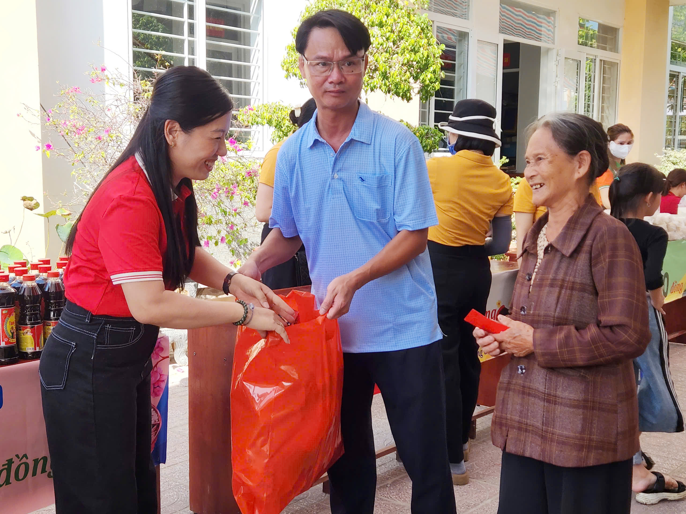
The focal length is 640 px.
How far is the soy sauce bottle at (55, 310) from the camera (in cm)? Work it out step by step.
Edges: (47, 272), (48, 336)
Actual size ≈ 21.5 cm
Apparent size = √((48 − 47)² + (336 − 272)²) = 64 px
Depth = focal length × actual size / apparent size = 640 × 21.5 / 64 = 215.0 cm
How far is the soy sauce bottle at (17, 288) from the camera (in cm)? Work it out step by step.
Edges: (26, 267), (15, 320)
Actual size ≈ 18.0 cm
Apparent size = √((26 − 15)² + (320 − 267)²) = 54 px
Depth = focal length × actual size / apparent size = 640 × 18.0 / 54 = 213.3 cm
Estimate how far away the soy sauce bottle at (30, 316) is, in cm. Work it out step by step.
Edges: (30, 274), (30, 359)
Actual size ≈ 28.1 cm
Apparent size = 359 − 274 = 85 px
Depth = focal length × actual size / apparent size = 640 × 28.1 / 85 = 211.6 cm
